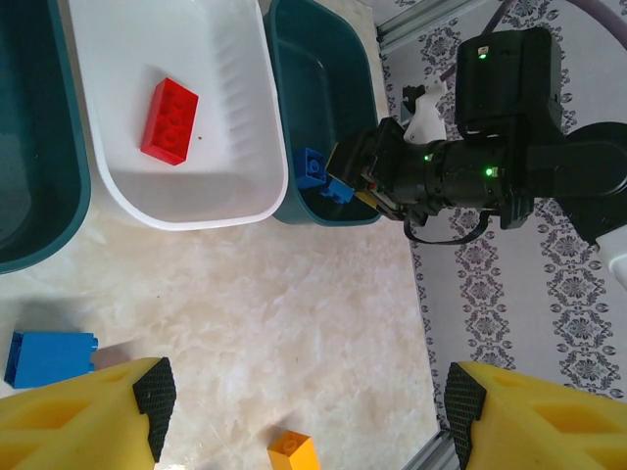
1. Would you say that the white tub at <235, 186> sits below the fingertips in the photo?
no
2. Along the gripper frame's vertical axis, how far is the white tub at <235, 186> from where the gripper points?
down: 48 mm
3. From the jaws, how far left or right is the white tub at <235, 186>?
left: 73 mm
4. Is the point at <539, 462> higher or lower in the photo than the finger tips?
lower
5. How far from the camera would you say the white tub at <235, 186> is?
around 376 mm
